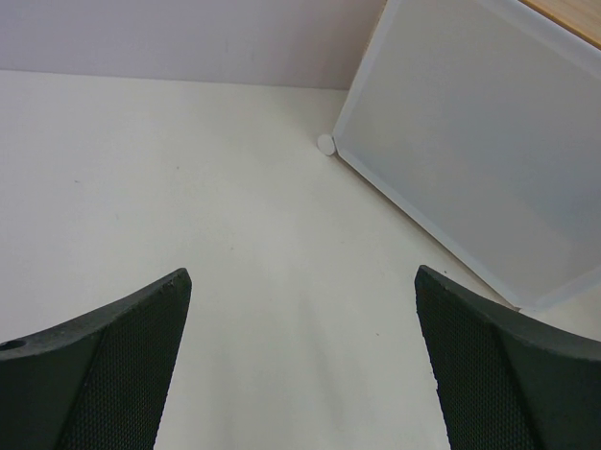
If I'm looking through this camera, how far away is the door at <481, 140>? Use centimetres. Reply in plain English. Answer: Somewhere near 44.7cm.
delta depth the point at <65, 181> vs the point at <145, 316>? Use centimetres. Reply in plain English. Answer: It's 37.2cm deeper.
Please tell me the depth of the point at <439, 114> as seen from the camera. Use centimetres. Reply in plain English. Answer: Around 46.7cm.
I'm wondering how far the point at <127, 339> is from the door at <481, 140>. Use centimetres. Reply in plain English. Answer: Somewhere around 45.5cm.
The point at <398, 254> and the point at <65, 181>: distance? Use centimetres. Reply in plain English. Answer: About 46.0cm.
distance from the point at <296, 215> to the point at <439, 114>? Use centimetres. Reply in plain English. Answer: About 23.1cm apart.
